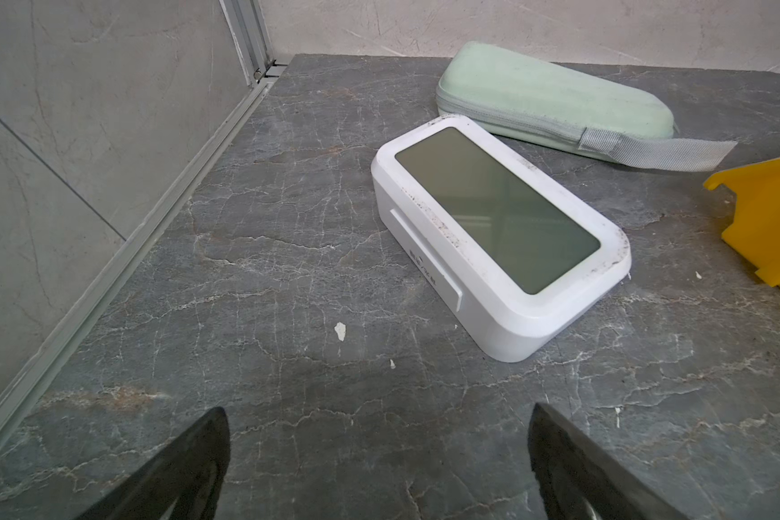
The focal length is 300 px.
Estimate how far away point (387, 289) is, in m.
0.186
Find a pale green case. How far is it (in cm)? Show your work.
Pixel: (531, 100)
Opposite edges: (575, 153), (597, 78)
Apparent size = sqrt((597 - 575)^2 + (153 - 78)^2) = 78 px
Real size ≈ 6.0 cm
Distance = focal length * real size / apparent size = 300 * 6.0 / 78 = 23.1 cm
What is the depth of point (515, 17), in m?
0.350
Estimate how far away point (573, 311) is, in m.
0.127
